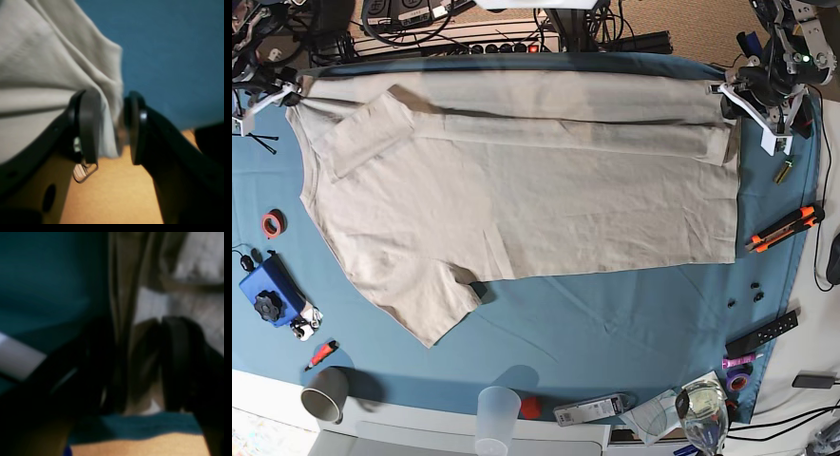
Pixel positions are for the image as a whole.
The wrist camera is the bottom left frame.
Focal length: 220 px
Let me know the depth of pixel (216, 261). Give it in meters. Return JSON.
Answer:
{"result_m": 0.094}
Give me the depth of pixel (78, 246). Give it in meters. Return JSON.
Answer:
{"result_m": 0.111}
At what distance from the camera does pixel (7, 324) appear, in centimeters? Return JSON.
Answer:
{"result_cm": 12.0}
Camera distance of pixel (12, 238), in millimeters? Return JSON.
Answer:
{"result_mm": 110}
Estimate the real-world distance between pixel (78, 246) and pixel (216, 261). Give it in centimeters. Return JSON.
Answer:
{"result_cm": 6.5}
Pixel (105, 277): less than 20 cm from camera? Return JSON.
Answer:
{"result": true}
